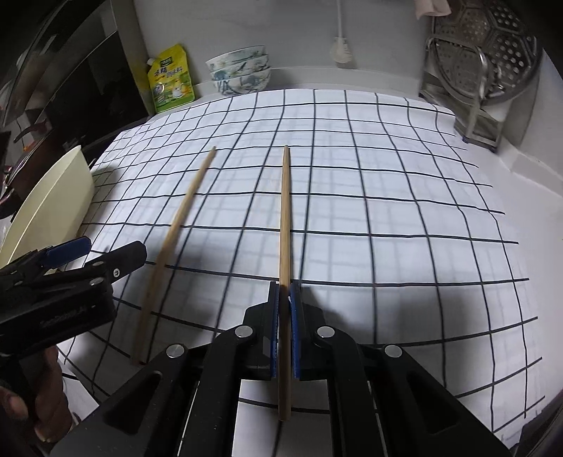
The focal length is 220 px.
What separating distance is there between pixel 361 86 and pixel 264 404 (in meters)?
0.539

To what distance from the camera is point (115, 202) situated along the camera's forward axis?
217 mm

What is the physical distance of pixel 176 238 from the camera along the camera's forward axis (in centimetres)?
16.6

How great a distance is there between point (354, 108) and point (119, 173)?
0.377 m

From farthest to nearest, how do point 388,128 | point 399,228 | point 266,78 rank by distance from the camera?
point 266,78 > point 388,128 > point 399,228

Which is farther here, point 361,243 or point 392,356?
point 361,243

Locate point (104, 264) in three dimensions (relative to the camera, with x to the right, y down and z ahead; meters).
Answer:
(-0.101, 0.014, 0.091)

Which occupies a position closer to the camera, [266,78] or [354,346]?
[354,346]

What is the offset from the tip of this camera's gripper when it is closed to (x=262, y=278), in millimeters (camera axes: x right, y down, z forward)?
(-14, -11, 9)

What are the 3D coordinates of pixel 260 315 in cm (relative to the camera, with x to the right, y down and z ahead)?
(-1.0, 3.3, 8.9)

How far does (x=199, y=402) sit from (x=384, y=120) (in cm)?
33.7

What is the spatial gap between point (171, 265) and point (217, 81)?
1.123ft

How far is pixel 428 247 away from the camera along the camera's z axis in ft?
0.437

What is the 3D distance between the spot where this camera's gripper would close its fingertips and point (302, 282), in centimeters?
1.5

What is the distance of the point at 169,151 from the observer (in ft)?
0.867

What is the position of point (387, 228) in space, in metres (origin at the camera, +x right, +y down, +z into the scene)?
(0.078, -0.008, 0.148)

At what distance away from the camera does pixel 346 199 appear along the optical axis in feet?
0.554

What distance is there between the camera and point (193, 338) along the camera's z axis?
118 millimetres

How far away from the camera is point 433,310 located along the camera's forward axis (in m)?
0.108

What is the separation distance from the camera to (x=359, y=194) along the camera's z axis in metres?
0.170

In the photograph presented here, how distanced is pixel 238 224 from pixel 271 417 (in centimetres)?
13.6

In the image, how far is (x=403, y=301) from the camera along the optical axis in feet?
0.379

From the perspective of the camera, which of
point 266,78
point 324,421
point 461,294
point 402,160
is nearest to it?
point 324,421

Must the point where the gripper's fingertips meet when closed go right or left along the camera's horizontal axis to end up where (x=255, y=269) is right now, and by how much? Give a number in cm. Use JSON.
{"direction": "left", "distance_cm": 1.9}

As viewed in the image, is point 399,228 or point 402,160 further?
point 402,160

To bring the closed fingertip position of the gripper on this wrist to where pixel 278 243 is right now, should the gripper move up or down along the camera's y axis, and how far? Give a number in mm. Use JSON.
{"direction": "up", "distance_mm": 34}

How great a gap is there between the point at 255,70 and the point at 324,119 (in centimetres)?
17.0
